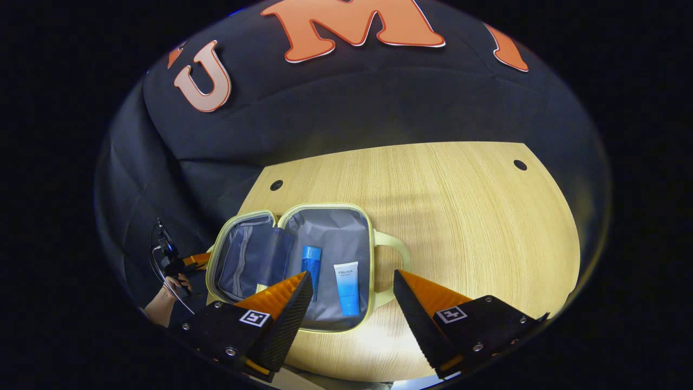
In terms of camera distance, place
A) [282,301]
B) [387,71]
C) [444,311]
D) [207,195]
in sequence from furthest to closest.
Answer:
[207,195], [387,71], [282,301], [444,311]

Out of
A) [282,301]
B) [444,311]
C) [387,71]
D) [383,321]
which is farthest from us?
[387,71]

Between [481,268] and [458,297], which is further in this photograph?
[481,268]

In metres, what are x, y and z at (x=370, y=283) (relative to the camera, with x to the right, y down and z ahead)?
(0.035, 0.144, 0.239)

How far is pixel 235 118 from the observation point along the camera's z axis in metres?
0.404

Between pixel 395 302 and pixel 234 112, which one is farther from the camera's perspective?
pixel 234 112

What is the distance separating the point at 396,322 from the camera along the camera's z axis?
233 millimetres

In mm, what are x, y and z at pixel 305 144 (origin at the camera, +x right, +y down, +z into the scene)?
(-137, -205, 528)

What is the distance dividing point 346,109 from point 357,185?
0.781ft

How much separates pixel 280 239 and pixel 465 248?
386mm

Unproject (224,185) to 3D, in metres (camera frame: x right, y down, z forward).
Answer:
(-0.499, -0.068, 0.580)

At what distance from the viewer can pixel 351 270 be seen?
0.945ft

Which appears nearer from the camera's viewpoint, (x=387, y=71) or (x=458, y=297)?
(x=458, y=297)

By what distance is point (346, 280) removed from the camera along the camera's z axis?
27.3 cm

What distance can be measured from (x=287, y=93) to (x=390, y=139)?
331 mm

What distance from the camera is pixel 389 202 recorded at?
1.356 ft

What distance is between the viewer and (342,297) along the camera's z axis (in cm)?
25.0

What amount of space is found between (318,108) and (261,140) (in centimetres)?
23.8

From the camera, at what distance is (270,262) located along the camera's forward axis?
0.963 ft

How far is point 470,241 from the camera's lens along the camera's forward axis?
0.290 m

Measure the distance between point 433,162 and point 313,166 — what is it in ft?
1.294

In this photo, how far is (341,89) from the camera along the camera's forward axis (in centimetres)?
34.2

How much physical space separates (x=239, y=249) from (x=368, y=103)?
1.742 ft
